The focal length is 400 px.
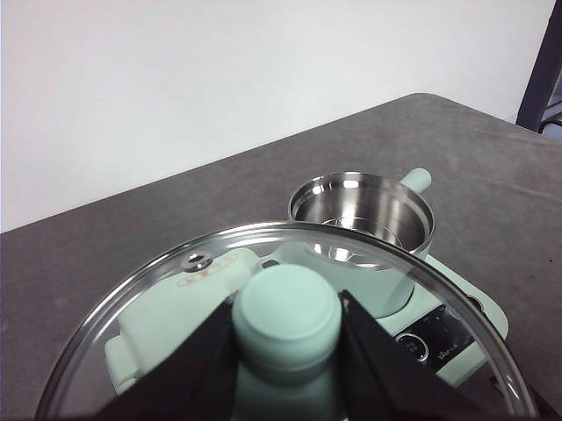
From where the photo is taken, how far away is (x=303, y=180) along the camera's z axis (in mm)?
742

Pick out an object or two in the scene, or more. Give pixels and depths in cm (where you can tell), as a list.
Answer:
- glass lid (157,308)
- small steamer (361,211): 49.2 cm

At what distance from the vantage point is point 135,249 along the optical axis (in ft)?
1.953

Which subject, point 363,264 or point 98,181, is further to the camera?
point 98,181

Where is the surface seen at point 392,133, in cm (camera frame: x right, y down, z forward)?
(23.5, -17.2, 89.0)

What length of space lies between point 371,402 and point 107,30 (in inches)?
25.45

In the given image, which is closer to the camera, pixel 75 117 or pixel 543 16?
pixel 75 117

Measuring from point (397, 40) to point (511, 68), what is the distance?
63.9 cm

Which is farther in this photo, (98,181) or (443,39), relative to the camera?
(443,39)

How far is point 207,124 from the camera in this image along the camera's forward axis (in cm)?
75.0

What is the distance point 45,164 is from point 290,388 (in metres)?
0.643

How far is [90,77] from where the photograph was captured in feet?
1.953

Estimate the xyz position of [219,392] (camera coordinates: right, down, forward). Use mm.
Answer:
(-15, 39, 86)

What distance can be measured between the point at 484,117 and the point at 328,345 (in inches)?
39.50

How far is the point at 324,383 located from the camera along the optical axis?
10.8cm

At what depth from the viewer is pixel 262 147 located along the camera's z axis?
0.840 metres

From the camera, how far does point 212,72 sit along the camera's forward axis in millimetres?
705

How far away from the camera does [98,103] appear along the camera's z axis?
0.619 metres
